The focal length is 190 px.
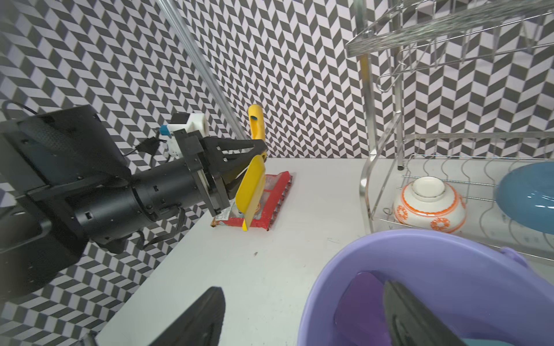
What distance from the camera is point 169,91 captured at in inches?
24.38

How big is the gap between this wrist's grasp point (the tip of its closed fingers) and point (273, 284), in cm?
35.4

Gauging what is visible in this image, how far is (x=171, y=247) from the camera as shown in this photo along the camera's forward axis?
0.660 m

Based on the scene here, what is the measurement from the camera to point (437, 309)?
9.17 inches

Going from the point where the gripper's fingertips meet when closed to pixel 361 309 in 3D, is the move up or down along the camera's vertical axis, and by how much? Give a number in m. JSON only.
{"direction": "down", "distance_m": 0.086}

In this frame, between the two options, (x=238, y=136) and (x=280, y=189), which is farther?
(x=238, y=136)

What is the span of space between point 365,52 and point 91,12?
680 mm

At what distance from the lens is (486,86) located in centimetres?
37.9

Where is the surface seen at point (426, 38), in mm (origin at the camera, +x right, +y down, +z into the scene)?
(115, -116, 167)

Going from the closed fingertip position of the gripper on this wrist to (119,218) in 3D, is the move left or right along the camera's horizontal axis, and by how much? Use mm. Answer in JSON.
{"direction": "left", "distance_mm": 177}

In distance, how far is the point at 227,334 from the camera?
373 millimetres

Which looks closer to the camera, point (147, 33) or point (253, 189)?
point (253, 189)

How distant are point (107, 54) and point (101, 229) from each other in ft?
1.794

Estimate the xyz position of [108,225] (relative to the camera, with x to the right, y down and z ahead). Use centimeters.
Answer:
(-18.6, 4.1, 19.4)

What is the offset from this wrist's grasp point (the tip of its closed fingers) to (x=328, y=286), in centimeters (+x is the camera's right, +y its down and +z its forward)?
(3.8, 5.3, 11.0)

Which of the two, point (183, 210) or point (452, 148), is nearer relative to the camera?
point (183, 210)

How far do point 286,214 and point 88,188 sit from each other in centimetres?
41.0

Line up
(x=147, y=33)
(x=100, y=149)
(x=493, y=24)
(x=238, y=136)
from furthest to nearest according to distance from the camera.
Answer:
(x=238, y=136) → (x=147, y=33) → (x=100, y=149) → (x=493, y=24)

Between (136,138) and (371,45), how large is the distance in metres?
0.647

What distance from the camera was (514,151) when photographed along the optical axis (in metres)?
0.414

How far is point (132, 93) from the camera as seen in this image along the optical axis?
545 millimetres

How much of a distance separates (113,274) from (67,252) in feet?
1.679

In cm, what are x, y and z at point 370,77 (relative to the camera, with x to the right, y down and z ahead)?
(11.1, -14.0, 27.7)

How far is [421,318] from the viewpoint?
6.4cm

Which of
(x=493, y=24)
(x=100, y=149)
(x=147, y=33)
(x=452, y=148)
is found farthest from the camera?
(x=147, y=33)

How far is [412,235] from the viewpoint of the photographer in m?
0.206

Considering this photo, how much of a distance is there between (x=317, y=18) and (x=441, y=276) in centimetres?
50.7
